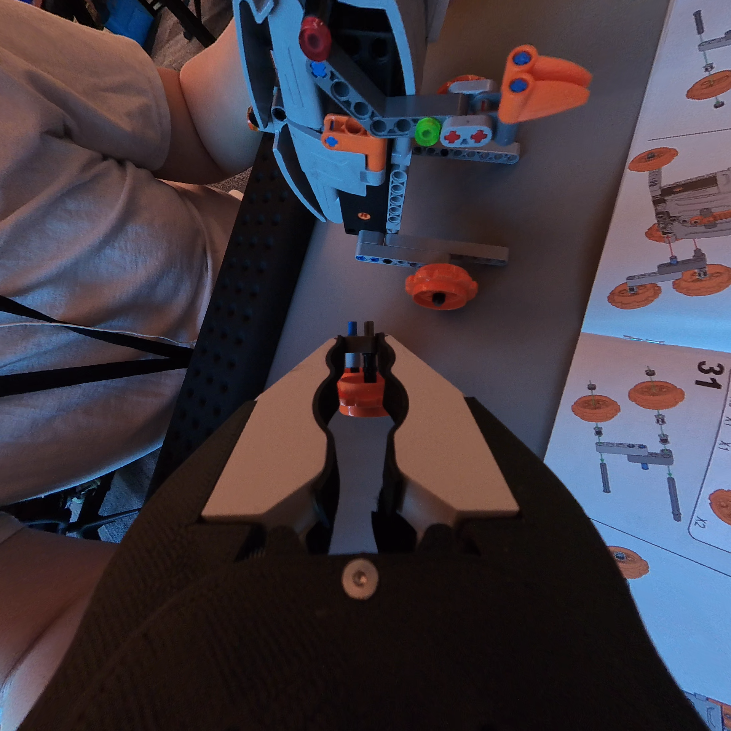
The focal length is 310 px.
In terms of distance from the camera, does pixel (559,24) exceed pixel (176,130)?
no
What is the depth value of pixel (720,645)?
11.2 cm
How much distance separates the camera from pixel (700,318)?
12.4 cm
